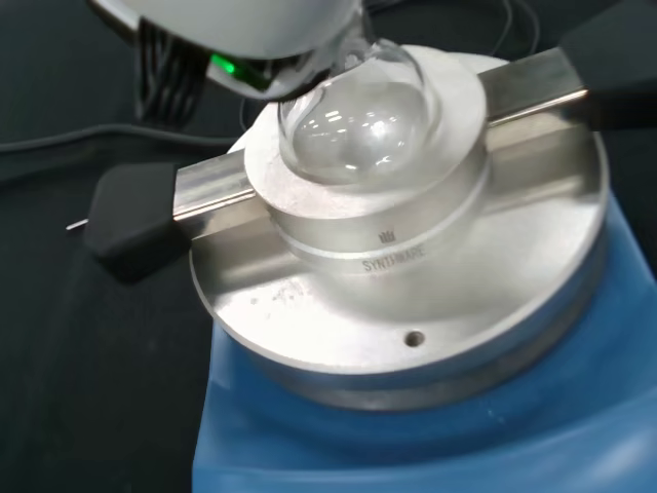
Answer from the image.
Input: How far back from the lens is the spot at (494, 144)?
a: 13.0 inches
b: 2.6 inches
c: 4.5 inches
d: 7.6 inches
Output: d
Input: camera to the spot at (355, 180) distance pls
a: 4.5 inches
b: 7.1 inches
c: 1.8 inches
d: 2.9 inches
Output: b
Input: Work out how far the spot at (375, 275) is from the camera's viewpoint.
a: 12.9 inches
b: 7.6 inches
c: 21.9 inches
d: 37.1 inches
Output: b
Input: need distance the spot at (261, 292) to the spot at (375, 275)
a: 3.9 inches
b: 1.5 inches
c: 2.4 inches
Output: b
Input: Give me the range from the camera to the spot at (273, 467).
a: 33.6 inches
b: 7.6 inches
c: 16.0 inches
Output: b
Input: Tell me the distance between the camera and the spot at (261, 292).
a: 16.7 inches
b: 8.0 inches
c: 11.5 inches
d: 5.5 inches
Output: b
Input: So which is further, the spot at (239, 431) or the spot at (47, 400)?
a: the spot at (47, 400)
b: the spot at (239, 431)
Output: a
